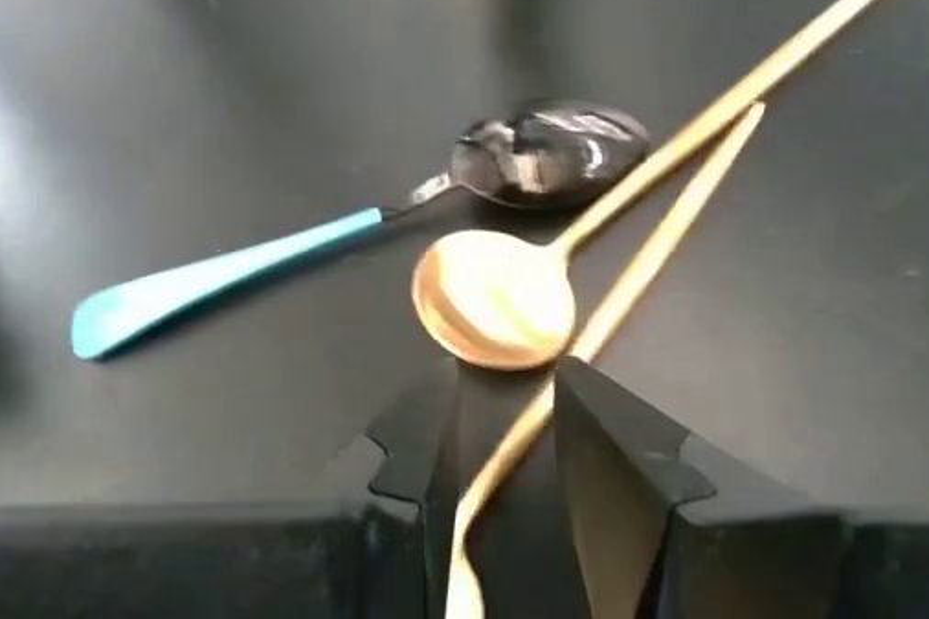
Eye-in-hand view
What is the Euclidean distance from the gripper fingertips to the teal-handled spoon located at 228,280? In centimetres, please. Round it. 10 centimeters
